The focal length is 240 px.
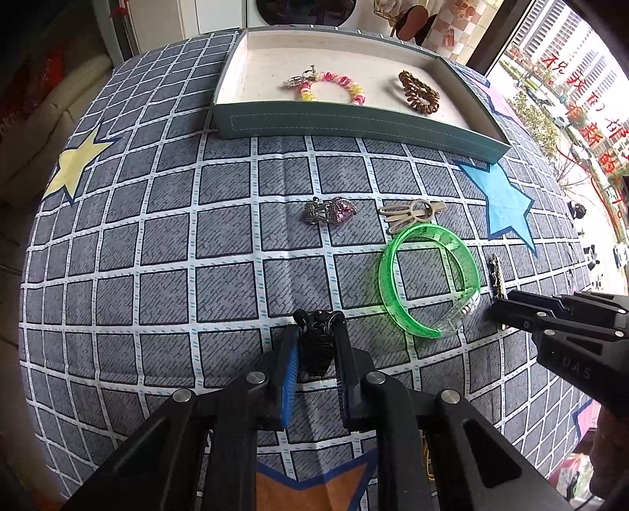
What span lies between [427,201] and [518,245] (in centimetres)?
11.7

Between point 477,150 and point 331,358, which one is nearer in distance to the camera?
point 331,358

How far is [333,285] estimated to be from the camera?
0.144 metres

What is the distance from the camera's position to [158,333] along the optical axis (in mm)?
121

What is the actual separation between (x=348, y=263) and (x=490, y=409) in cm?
16.5

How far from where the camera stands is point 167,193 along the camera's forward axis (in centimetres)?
14.8

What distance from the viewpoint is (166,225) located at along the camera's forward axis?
0.465 ft

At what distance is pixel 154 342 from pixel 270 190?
125mm

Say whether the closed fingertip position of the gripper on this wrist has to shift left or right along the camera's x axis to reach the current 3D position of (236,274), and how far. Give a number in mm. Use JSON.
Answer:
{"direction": "left", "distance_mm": 47}

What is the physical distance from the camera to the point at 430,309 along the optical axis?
5.82 inches

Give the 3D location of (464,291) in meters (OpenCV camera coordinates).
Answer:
(0.109, 0.016, 0.155)

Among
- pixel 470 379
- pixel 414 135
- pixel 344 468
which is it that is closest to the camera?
pixel 344 468

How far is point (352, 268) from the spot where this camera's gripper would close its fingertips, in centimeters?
4.5

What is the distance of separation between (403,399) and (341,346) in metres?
0.039

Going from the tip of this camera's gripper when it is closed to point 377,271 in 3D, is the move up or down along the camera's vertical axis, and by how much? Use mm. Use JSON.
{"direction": "up", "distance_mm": 33}

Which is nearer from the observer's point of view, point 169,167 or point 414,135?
point 169,167

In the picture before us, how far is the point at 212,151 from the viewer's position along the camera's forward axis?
0.162m

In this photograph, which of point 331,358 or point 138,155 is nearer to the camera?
point 331,358

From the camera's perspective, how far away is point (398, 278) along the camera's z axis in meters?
0.151

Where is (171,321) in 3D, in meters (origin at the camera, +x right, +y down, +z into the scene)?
(-0.088, 0.032, 0.125)

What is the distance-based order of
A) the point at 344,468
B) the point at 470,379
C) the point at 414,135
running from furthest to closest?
the point at 414,135, the point at 470,379, the point at 344,468

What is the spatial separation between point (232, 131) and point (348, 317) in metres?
0.161

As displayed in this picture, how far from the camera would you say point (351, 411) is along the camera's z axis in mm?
68

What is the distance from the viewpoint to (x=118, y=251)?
131 millimetres

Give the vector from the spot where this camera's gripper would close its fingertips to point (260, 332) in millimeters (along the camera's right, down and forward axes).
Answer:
(-31, 1, 1)

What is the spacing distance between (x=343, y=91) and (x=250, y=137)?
112 millimetres

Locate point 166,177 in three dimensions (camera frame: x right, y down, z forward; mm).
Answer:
(-116, -70, 151)
